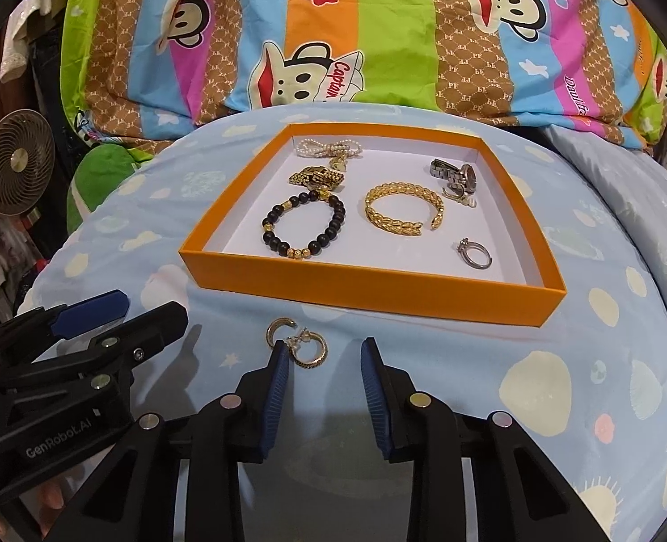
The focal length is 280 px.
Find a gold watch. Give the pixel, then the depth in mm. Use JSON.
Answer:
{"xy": [317, 176], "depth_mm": 216}

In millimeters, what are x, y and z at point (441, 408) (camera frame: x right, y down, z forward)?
(32, 40, 70)

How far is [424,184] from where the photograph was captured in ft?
0.73

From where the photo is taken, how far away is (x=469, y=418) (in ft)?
0.23

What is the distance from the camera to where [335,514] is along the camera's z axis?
0.249ft

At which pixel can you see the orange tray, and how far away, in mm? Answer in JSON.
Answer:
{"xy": [369, 293], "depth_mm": 128}

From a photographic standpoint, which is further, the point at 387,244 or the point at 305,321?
the point at 387,244

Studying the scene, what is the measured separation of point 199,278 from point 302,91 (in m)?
0.42

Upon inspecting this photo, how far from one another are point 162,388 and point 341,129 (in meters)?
0.27

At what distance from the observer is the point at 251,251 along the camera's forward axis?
0.17 m

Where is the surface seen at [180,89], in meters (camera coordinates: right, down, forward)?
(-0.342, -0.418, 0.456)

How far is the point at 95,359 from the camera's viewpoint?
0.210ft

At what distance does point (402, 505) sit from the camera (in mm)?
77

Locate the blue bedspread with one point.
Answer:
(570,338)

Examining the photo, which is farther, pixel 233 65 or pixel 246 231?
pixel 233 65

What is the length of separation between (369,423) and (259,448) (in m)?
0.06

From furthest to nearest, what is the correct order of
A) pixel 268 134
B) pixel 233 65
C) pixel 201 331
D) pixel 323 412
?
pixel 233 65, pixel 268 134, pixel 201 331, pixel 323 412

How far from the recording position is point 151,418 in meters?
0.06

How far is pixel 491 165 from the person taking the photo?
210 mm

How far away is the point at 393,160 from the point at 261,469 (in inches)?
10.48
